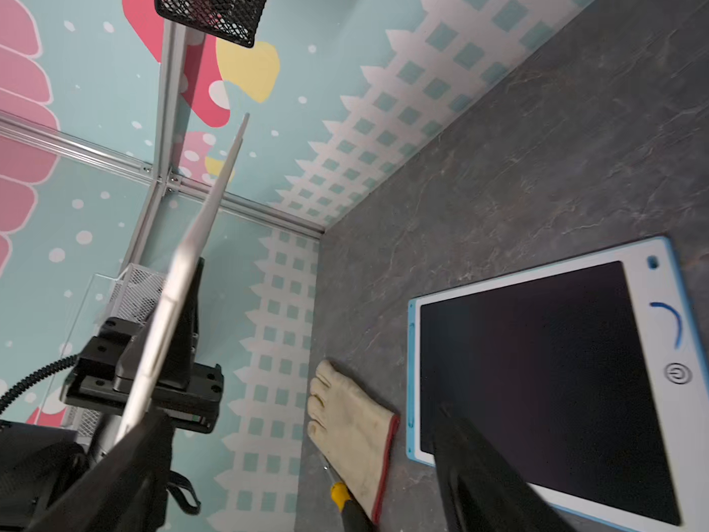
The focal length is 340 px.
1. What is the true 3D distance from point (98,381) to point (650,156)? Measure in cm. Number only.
46.1
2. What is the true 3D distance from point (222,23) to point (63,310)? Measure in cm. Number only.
61.3
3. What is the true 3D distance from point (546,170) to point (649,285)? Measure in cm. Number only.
14.7
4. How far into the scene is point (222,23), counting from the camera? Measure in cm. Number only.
27.5
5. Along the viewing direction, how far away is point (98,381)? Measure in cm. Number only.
21.6
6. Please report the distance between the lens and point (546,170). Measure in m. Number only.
0.394
